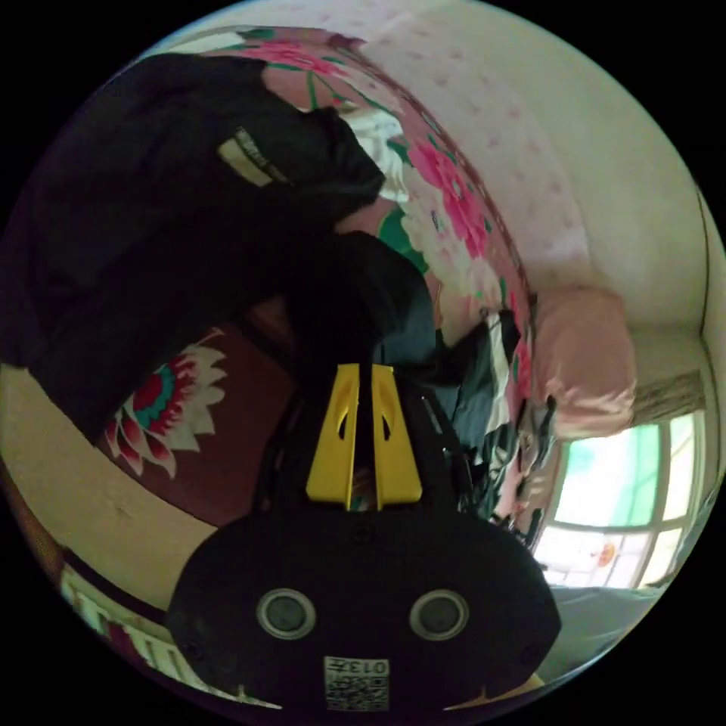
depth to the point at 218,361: 8in
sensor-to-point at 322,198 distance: 11in
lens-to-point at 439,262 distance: 21in
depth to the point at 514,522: 48in
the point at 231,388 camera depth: 8in
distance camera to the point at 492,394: 24in
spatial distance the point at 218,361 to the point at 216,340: 1in
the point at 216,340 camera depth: 8in
